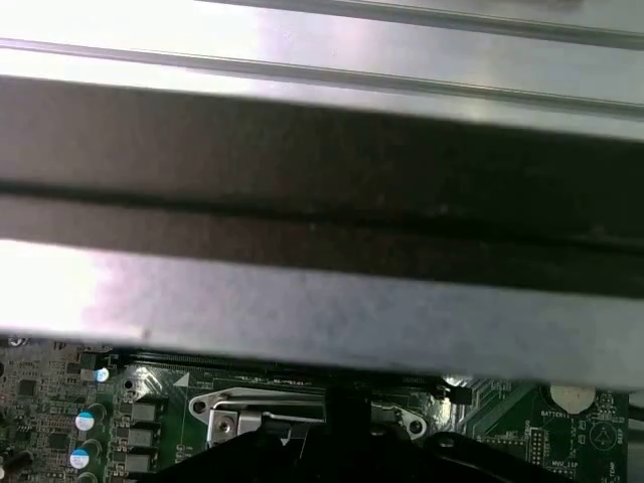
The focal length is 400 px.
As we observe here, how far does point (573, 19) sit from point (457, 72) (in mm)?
68

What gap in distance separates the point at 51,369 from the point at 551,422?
0.224m

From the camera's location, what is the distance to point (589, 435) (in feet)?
0.584

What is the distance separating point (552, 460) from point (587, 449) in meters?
0.017

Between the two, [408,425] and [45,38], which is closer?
[408,425]

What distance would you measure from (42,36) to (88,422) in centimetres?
18.4

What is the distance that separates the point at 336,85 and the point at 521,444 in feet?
0.623

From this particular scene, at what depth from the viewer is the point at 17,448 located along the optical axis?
6.70 inches

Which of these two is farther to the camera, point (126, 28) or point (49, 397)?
point (126, 28)

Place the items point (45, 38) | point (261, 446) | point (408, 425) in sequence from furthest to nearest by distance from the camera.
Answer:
point (45, 38)
point (408, 425)
point (261, 446)

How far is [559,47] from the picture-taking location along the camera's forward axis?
201mm

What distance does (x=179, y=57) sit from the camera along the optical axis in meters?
0.196

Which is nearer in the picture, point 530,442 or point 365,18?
point 530,442

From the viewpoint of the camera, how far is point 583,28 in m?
0.202

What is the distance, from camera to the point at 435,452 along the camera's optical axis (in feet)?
0.331

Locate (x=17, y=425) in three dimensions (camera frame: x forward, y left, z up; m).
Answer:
(0.171, 0.131, -0.077)

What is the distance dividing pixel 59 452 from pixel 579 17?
32.3 centimetres

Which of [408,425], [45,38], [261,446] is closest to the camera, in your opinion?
[261,446]

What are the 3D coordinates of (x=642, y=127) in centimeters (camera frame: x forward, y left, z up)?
(20.0, -16.3, 6.1)

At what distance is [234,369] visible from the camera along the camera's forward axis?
0.567 ft

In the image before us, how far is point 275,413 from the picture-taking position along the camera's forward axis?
0.171 m

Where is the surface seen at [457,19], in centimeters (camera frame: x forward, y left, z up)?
(20.1, -7.0, 11.6)

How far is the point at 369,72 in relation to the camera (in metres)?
0.199
